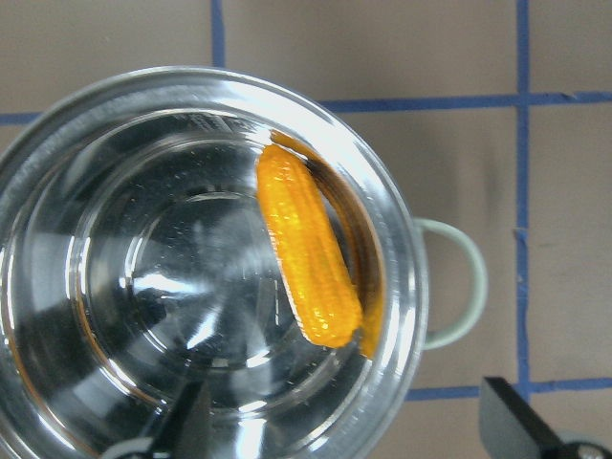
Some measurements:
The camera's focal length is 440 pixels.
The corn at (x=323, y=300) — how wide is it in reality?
roughly 3.7 cm
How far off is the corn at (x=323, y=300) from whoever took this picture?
roughly 26.4 cm
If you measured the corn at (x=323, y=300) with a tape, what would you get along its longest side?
roughly 13.1 cm
